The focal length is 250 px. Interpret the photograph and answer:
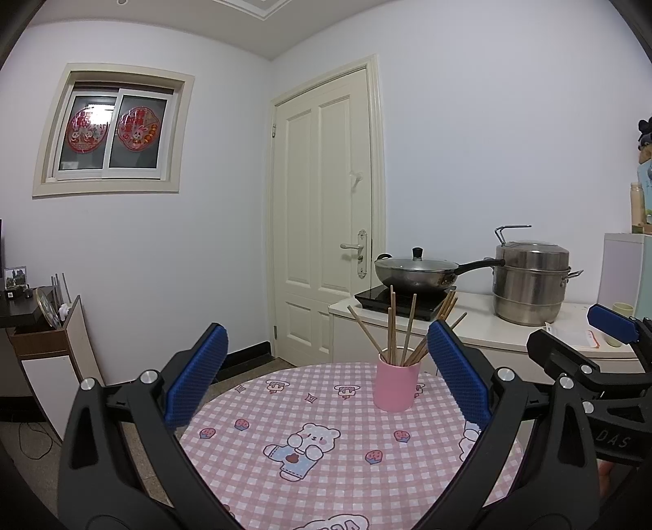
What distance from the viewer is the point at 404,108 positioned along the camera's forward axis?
1.085 m

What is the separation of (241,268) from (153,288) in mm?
666

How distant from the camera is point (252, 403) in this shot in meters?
0.413

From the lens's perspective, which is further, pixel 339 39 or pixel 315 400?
pixel 339 39

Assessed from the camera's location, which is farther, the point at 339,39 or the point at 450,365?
the point at 339,39

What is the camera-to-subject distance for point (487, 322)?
0.628m

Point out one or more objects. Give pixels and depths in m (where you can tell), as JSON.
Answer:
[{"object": "pink checked cloth", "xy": [326, 469]}, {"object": "low cabinet", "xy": [45, 338]}, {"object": "pink cup", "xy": [396, 383], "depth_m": 0.386}]

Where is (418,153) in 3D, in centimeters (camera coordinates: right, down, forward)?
(42.5, -46.2, 107.6)

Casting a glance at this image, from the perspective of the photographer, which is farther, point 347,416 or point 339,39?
point 339,39

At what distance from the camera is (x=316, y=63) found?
1.427 m

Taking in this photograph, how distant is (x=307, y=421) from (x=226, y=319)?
1475 mm

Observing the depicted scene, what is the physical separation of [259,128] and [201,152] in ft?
1.756

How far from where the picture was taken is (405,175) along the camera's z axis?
113.2 cm

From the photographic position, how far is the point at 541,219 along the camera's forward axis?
74.1cm

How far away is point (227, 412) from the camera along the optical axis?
14.69 inches

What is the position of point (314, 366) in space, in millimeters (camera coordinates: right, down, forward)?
(-34, 283, 579)

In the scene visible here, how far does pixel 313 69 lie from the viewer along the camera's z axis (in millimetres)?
1453

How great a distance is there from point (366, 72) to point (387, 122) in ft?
1.300
